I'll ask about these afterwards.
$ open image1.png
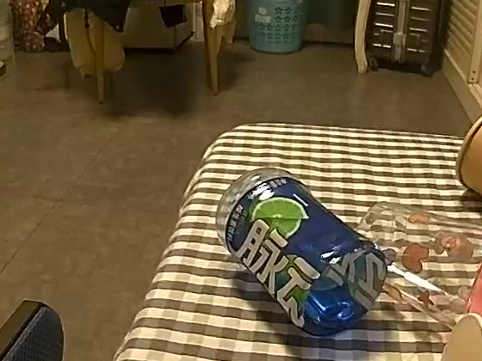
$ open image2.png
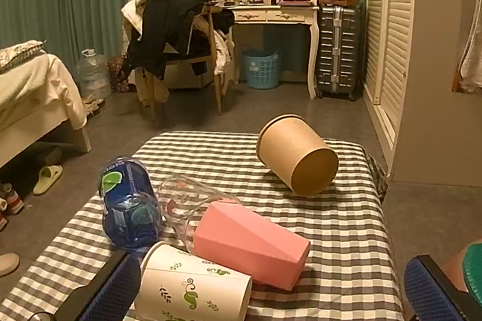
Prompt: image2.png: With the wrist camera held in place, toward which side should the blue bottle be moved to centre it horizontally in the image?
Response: right

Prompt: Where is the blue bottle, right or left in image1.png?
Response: right

